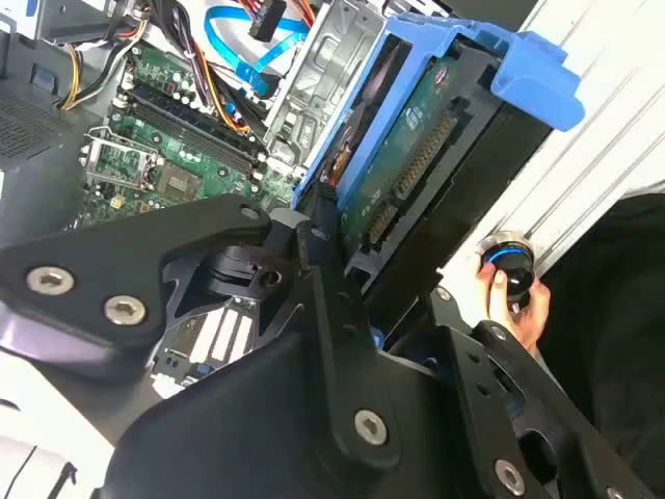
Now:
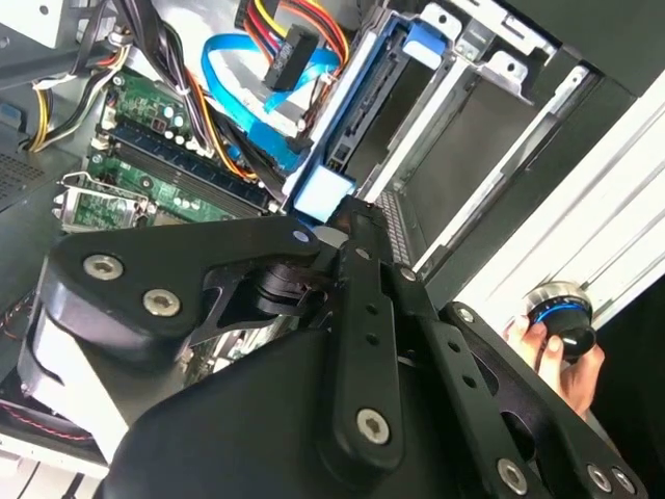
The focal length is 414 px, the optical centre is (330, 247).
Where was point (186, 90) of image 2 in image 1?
[192, 54]
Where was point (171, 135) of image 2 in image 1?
[179, 96]
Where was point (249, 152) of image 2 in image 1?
[242, 107]
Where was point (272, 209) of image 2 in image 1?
[261, 159]
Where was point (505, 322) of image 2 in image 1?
[462, 269]
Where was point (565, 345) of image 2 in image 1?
[510, 282]
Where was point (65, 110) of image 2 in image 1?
[91, 76]
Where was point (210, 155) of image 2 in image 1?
[210, 112]
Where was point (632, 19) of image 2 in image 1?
out of view
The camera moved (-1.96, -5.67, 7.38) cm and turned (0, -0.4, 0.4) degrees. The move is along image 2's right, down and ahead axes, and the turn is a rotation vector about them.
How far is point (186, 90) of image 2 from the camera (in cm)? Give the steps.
Same point in image 1: (192, 54)
Lens distortion: small
With the camera's turn undone = (192, 54) rotated by (0, 0.4, -0.4) degrees = (194, 55)
Disparity in y = 55 − 90 = -35 px
Pixels from centre = 55 − 247 = -192 px
Depth = (focal length × move down − pixels from centre × move ahead) ÷ disparity = (414 × (-5.67) − (-192) × 7.38) ÷ (-35) = (-2347.38 − (-1416.96)) ÷ (-35) = -930.42 ÷ (-35) = 26.6 cm
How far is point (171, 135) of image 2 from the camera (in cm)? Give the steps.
Same point in image 1: (179, 96)
Lens distortion: small
With the camera's turn undone = (179, 96) rotated by (0, 0.4, -0.4) degrees = (181, 97)
Disparity in y = 97 − 135 = -38 px
Pixels from centre = 97 − 247 = -150 px
Depth = (focal length × move down − pixels from centre × move ahead) ÷ disparity = (414 × (-5.67) − (-150) × 7.38) ÷ (-38) = (-2347.38 − (-1107)) ÷ (-38) = -1240.38 ÷ (-38) = 32.6 cm
